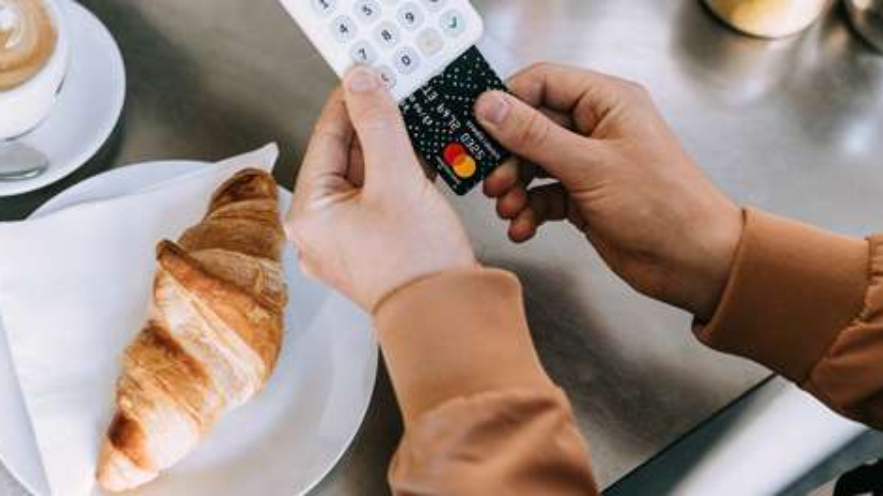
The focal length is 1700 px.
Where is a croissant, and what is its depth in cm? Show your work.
Location: (200, 331)
Endpoints: (128, 489), (271, 177)
Apparent span = √((271 - 128)² + (489 - 177)²) = 343 px
True span ≈ 16.5 cm
Depth = focal length × true span / apparent span = 1700 × 16.5 / 343 = 81.8 cm
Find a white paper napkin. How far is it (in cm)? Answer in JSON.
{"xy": [87, 309], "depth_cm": 86.0}
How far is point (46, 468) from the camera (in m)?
0.809
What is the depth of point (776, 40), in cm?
101.5
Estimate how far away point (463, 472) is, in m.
0.691
